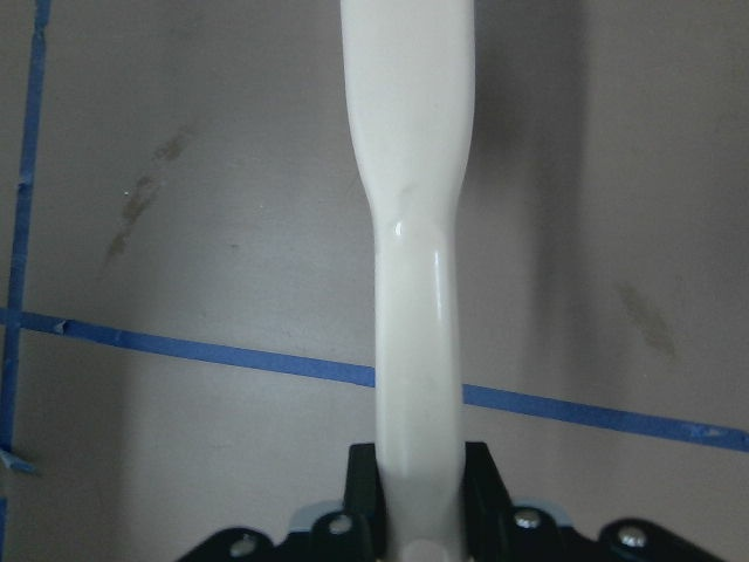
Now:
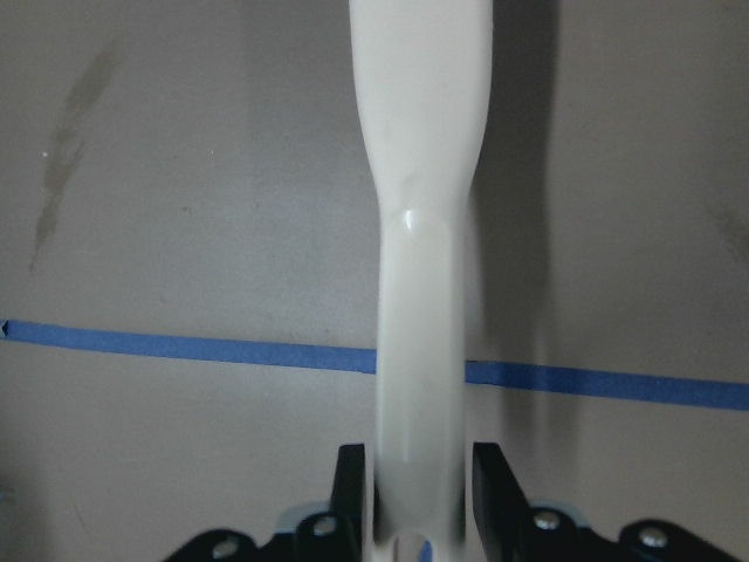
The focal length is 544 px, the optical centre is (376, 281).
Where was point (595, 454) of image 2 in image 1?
hidden
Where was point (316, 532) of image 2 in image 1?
on the gripper
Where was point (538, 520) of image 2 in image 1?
on the gripper
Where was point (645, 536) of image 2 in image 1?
on the gripper
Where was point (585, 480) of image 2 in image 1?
hidden
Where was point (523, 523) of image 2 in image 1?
on the gripper
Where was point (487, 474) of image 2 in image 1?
on the gripper
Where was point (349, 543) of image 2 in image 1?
on the gripper
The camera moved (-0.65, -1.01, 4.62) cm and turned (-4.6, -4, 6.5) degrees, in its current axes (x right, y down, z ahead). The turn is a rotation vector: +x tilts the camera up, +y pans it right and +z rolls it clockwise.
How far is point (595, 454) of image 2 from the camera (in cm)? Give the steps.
In image 1: hidden, so can't triangulate
Estimated depth ~ 20.5 cm
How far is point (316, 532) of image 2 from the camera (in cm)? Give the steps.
In image 1: it moves with the camera, so can't triangulate
Estimated depth ~ 11.0 cm
